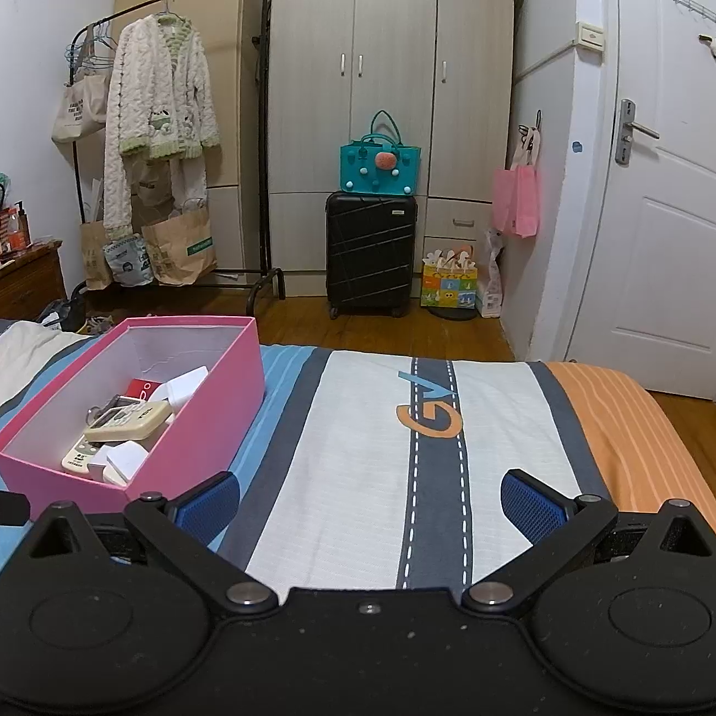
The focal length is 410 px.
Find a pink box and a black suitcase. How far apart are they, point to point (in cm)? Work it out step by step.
Pink box: at (158, 349), depth ≈ 49.7 cm
Black suitcase: at (369, 267), depth ≈ 161.3 cm
Gap across the image ≈ 50.6 cm
Depth gap = 161.3 - 49.7 = 111.6 cm
Straight-line distance = √(gap across the image² + depth gap²) = √(50.6² + 111.6²) = 122.5 cm
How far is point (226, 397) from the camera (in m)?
0.388
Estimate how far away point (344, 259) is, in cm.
159.2
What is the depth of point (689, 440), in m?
1.132
